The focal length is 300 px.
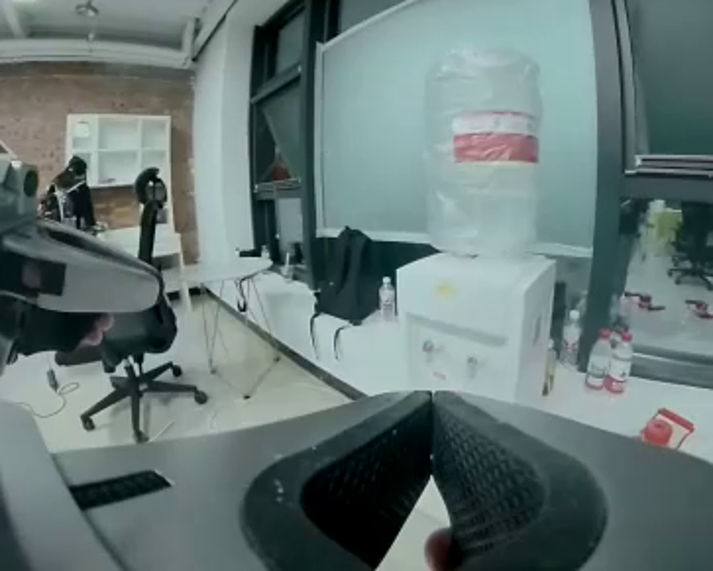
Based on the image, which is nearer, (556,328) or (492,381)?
(492,381)

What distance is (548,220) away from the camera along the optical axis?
0.915 m

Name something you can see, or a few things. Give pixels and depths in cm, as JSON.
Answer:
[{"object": "dispenser", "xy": [474, 324], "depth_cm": 55.4}]

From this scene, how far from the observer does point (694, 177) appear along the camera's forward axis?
1.520 ft

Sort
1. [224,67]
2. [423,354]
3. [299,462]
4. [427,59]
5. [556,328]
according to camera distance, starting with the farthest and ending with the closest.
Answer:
[224,67] > [427,59] > [556,328] > [423,354] > [299,462]

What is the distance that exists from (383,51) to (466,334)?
148.4 cm

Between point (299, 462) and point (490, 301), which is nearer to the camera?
point (299, 462)

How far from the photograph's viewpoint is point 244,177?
8.236 feet

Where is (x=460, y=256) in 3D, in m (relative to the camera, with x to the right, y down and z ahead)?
(0.229, -0.064, 0.630)

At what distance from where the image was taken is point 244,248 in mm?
2646

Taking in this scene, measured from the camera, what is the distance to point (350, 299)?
152.4 centimetres

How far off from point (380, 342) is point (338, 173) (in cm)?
104.9

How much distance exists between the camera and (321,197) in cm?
193.1

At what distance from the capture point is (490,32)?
33.29 inches

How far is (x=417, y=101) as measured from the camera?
47.32 inches

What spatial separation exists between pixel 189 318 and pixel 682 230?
343.7 cm

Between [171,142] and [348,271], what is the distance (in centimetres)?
277.9

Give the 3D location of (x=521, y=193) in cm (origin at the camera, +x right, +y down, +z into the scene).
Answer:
(31.8, -17.9, 50.0)
